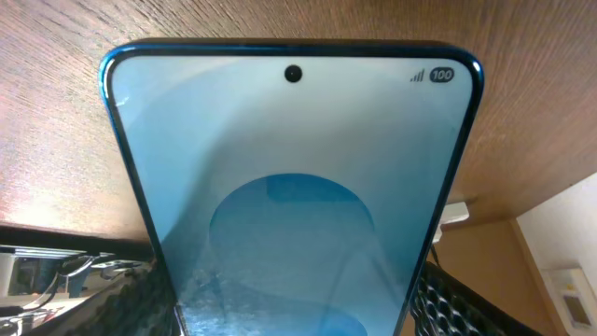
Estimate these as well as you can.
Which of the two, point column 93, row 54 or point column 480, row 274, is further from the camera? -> Point column 480, row 274.
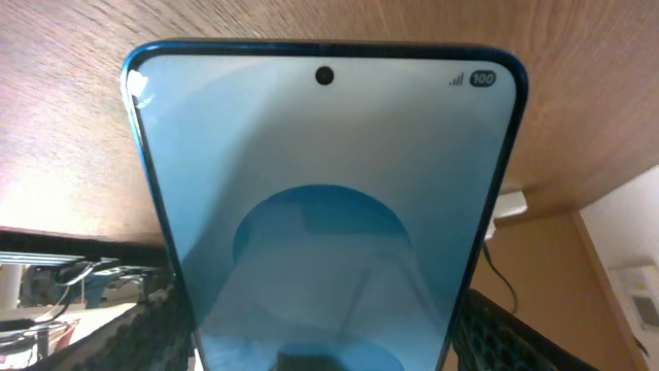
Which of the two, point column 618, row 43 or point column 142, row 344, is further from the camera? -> Point column 618, row 43.
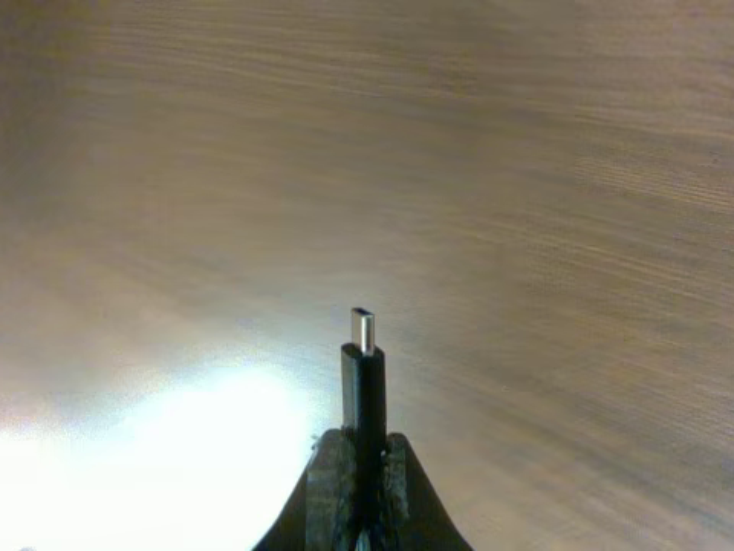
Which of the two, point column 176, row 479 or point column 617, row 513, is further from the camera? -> Point column 176, row 479.
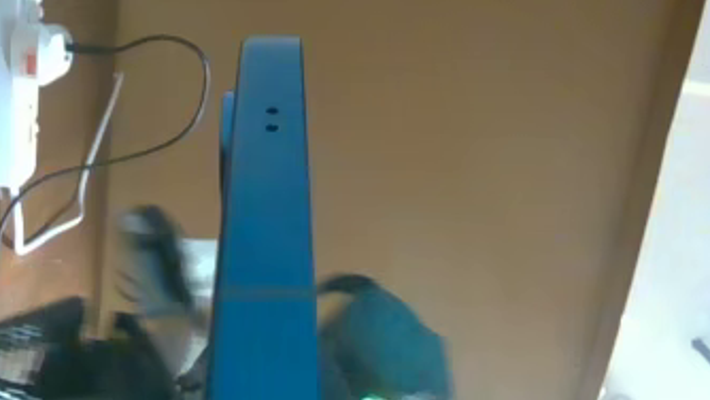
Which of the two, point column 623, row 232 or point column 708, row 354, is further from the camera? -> Point column 708, row 354.
